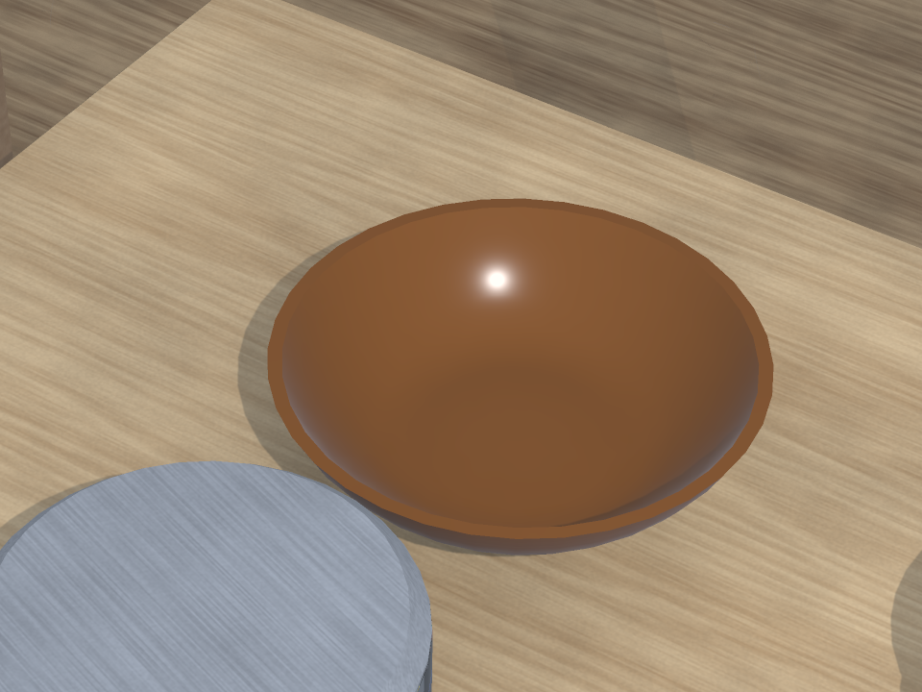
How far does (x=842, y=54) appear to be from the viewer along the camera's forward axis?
1808 mm

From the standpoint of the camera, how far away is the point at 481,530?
1.677 ft

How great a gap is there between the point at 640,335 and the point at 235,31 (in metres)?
0.16

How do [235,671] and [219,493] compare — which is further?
[219,493]

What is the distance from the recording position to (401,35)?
181.6 cm

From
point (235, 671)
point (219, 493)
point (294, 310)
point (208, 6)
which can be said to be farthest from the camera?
point (208, 6)

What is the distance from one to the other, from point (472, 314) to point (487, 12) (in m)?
1.27

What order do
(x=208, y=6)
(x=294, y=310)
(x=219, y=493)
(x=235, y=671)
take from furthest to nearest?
(x=208, y=6) → (x=294, y=310) → (x=219, y=493) → (x=235, y=671)

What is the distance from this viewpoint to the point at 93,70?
1.78m

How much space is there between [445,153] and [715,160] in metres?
1.09

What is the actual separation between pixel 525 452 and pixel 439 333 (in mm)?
38

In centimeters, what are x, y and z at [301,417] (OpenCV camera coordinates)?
(-3.2, 1.4, 54.0)

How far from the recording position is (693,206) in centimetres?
62.9

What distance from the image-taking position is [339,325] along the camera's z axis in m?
0.57

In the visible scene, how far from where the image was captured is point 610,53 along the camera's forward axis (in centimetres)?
180.4

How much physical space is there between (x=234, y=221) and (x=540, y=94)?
115.9cm

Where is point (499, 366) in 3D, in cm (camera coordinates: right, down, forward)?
(0.8, 0.4, 58.0)

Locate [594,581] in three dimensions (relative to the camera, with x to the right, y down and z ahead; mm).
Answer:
(27, 47, 539)

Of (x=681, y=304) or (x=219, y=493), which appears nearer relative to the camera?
(x=219, y=493)

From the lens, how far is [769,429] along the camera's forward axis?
57.3 cm

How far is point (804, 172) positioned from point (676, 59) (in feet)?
0.47

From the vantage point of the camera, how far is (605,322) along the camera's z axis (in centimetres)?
58.3
